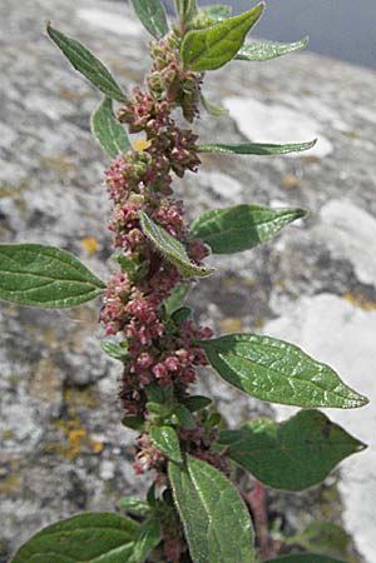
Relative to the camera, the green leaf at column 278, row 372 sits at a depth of 23 centimeters.
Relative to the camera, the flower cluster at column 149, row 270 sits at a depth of 24 centimeters.
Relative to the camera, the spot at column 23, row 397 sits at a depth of 30 centimeters.
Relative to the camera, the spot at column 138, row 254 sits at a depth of 24 centimeters.
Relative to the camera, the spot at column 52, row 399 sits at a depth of 31 centimeters.
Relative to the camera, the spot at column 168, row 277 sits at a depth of 24 centimeters.
